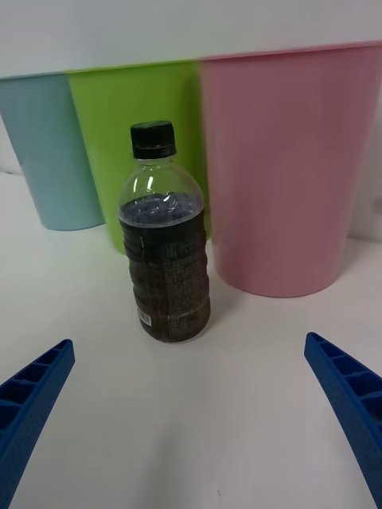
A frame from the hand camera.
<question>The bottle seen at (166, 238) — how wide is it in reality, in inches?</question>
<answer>About 2.5 inches.</answer>
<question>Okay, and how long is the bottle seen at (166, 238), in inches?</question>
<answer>I'd say 7.2 inches.</answer>
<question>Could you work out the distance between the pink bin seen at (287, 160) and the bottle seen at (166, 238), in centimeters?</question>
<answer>The distance is about 11.8 centimeters.</answer>
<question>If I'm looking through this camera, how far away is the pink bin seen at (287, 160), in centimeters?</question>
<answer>Close to 25.1 centimeters.</answer>
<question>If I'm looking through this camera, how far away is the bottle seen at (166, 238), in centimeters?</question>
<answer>About 22.8 centimeters.</answer>
